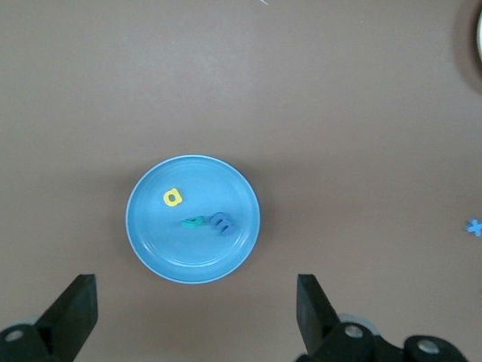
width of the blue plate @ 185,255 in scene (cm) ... 19.7
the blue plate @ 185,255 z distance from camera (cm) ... 53.3
